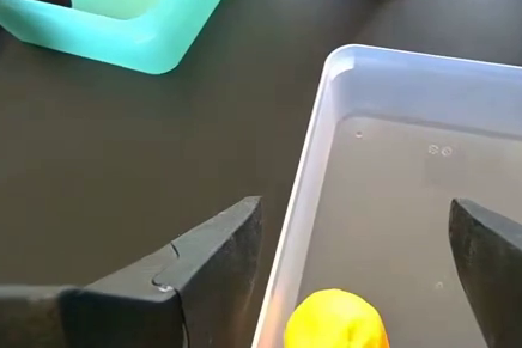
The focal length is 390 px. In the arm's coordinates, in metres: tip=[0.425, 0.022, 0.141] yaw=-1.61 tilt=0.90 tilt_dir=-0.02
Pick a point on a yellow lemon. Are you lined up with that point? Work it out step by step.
Yellow lemon: pixel (338, 325)
Spot straight below the gripper: (344, 294)
Offset right in the picture ≈ -0.003 m
Offset up in the picture ≈ -0.016 m
Picture right, in the arm's axes = (cos(yaw), sin(yaw)) = (cos(-1.61), sin(-1.61)) = (-0.039, -0.999)
Picture up, in the arm's axes = (-sin(yaw), cos(yaw)) = (0.999, -0.039)
Move = offset right × picture right + offset up × picture up = -0.003 × (-0.039, -0.999) + (-0.016) × (0.999, -0.039) = (-0.016, 0.004) m
Goal = tip + move = (0.425, 0.022) + (-0.016, 0.004) = (0.409, 0.026) m
Distance to move = √((-0.016)² + 0.004²) = 0.016 m
Lined up (within 0.02 m)? 0.016 < 0.02, so yes
